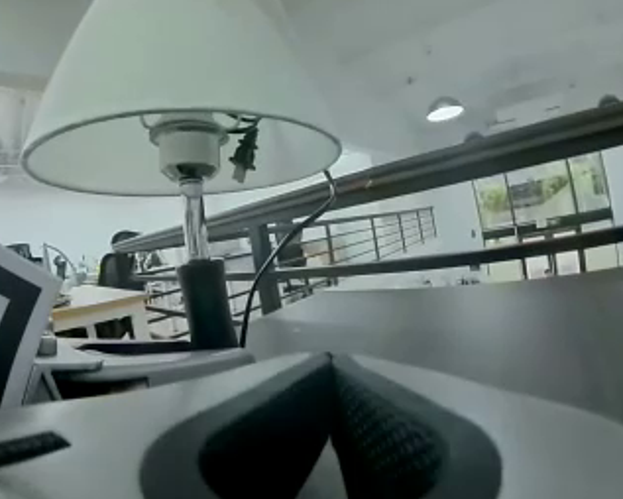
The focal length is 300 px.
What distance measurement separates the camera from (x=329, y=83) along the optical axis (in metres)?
3.754

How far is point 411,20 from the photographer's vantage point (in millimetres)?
2976

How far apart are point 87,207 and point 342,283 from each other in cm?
568.0

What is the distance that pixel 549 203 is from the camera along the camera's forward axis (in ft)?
16.887

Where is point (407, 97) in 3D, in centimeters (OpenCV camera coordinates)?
(175.1, -275.0, 475.9)

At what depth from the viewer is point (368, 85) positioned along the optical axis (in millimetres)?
4380

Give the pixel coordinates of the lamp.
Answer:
(187, 61)

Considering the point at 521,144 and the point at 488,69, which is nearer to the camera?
the point at 521,144

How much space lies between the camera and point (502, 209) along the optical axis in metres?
5.727

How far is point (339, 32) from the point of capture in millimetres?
3190

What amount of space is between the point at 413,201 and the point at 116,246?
18.347ft

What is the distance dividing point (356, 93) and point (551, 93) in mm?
4136

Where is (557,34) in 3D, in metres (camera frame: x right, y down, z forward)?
(3.733, -3.137, 2.890)

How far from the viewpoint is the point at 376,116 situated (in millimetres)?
4801

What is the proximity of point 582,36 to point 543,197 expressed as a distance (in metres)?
3.338

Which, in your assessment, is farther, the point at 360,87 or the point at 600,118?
the point at 360,87

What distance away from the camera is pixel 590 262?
176.69 inches

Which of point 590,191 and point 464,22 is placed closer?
point 464,22
